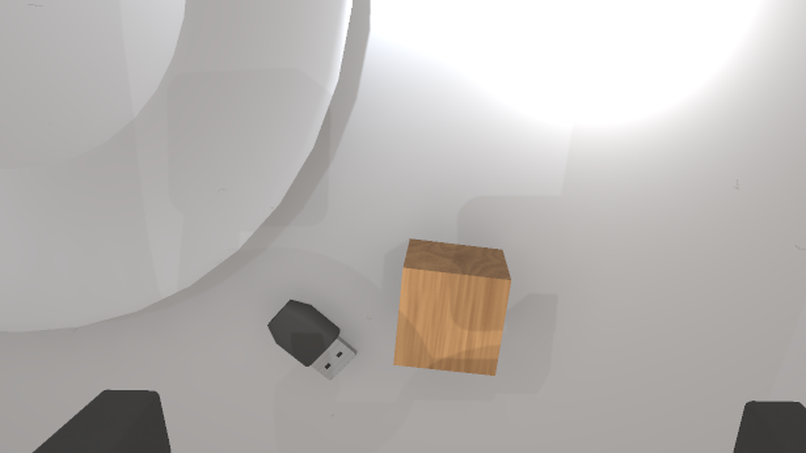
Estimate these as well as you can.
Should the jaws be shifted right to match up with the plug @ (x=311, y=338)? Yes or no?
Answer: No
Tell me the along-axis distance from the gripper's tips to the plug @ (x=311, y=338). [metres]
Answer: 0.090
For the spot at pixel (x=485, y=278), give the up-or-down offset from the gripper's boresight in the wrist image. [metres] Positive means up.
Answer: 0.001
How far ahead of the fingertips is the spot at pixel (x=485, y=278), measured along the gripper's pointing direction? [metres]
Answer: 0.070
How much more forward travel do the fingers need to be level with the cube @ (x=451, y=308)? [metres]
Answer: 0.070
